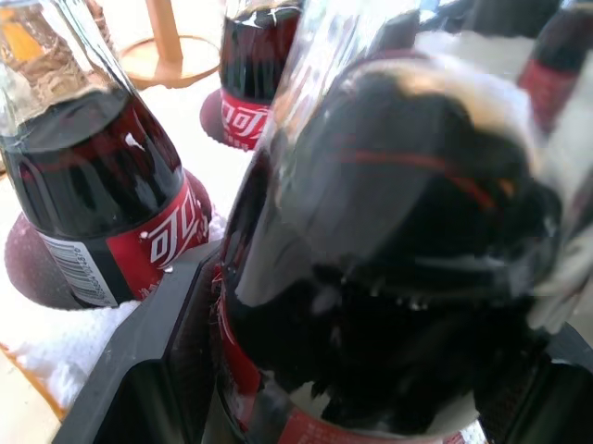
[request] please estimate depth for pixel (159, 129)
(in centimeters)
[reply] 10.9 cm
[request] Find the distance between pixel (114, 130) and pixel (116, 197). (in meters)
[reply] 0.017 m
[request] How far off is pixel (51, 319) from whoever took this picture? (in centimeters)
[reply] 10.2 cm
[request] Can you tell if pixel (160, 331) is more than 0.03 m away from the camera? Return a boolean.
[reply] true
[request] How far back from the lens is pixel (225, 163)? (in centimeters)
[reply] 15.5 cm
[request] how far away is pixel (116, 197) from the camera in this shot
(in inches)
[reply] 3.8 in
